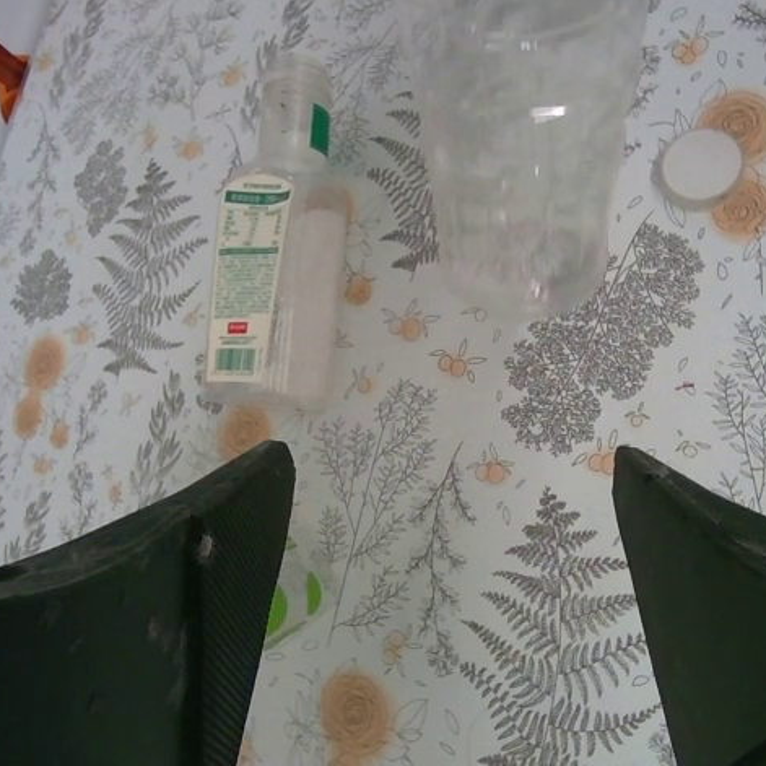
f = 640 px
Sliding the camera sideways to centre the white cap at (698, 171), which way should it move, left or right?
(1) right
(2) left
1
From this camera angle, which side of the labelled bottle at (282, 204) should you avoid searching to find the white cap at (698, 171): right or left?
(1) right
(2) left
2
